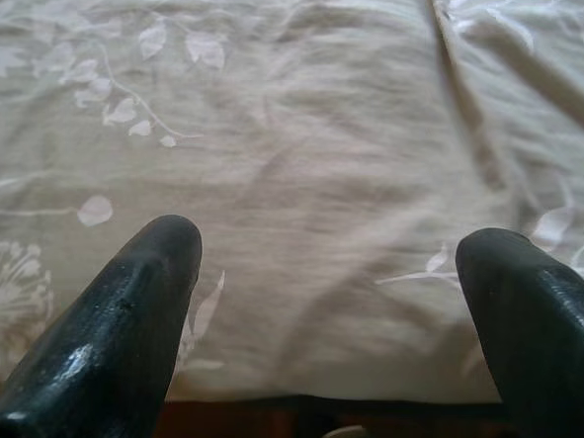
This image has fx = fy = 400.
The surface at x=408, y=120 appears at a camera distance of 0.291 meters.
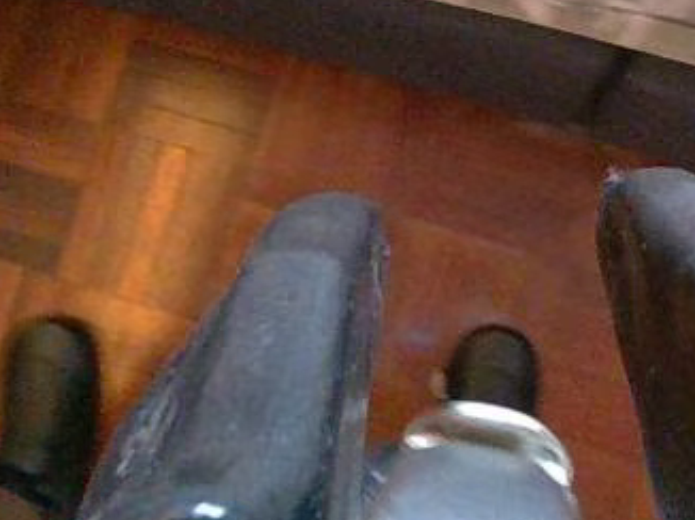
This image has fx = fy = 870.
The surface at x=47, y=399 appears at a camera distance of 0.697 meters.
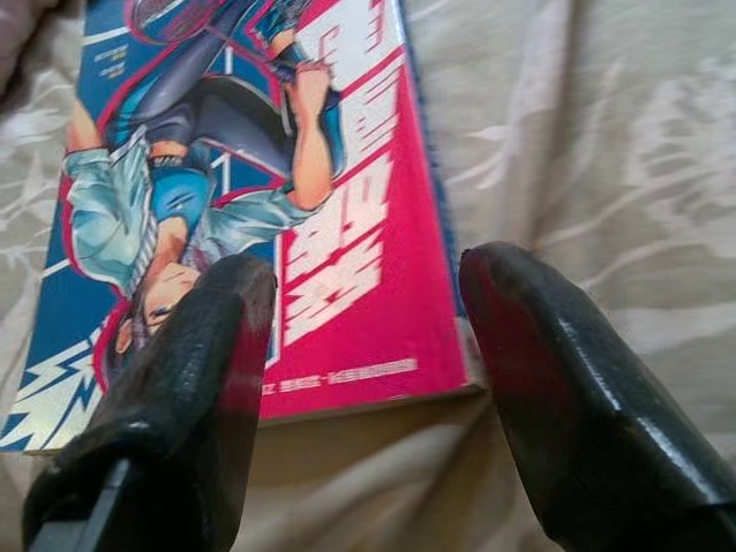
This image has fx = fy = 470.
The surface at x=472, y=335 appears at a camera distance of 0.107 meters.
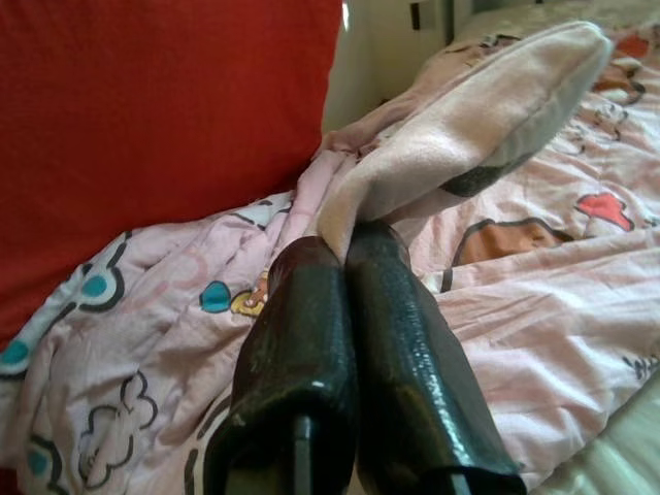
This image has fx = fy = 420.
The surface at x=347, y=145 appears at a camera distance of 0.828 meters.
